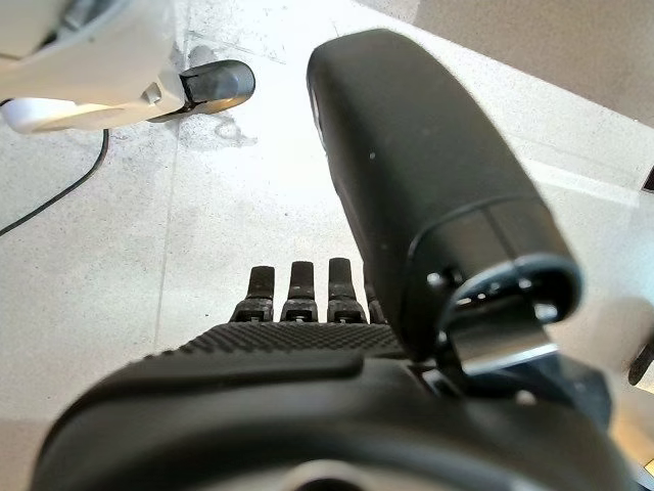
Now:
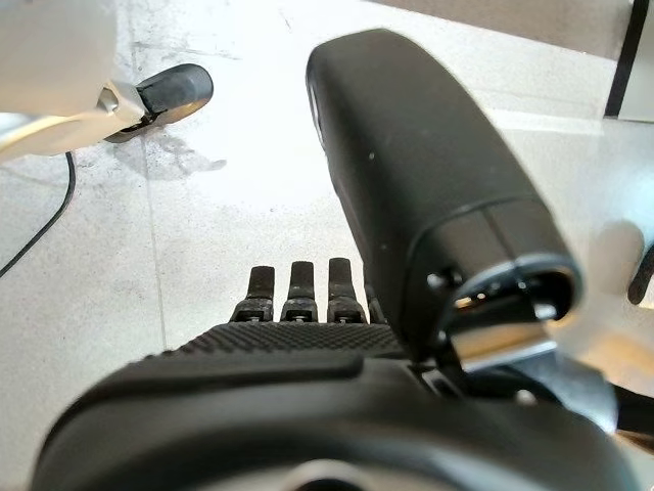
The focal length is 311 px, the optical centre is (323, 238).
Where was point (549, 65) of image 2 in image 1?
[596, 127]
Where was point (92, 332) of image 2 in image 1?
[93, 294]
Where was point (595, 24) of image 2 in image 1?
[652, 93]
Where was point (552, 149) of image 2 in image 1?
[581, 211]
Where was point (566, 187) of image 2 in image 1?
[588, 251]
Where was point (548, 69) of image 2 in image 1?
[594, 129]
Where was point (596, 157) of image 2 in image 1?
[626, 227]
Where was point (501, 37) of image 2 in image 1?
[552, 89]
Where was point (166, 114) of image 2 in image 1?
[204, 104]
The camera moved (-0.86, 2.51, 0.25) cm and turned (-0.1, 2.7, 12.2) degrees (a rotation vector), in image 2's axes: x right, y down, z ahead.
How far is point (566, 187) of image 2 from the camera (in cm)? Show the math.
In image 1: (588, 251)
Lens distortion: small
Without the rotation = (588, 251) rotated by (0.1, -2.7, -12.2) degrees = (561, 197)
Disparity in y = 197 - 187 = 10 px
Pixels from centre = 197 - 238 = -41 px
Depth = (focal length * move down - pixels from centre * move ahead) / disparity = (311 * 2.51 - (-41) * 0.25) / 10 = (780.61 - (-10.25)) / 10 = 790.86 / 10 = 79.1 cm
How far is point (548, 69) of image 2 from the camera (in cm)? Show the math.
In image 1: (594, 129)
Lens distortion: small
Without the rotation = (594, 129) rotated by (0.1, -2.7, -12.2) degrees = (542, 81)
Disparity in y = 81 - 69 = 12 px
Pixels from centre = 81 - 238 = -157 px
Depth = (focal length * move down - pixels from centre * move ahead) / disparity = (311 * 2.51 - (-157) * 0.25) / 12 = (780.61 - (-39.25)) / 12 = 819.86 / 12 = 68.3 cm
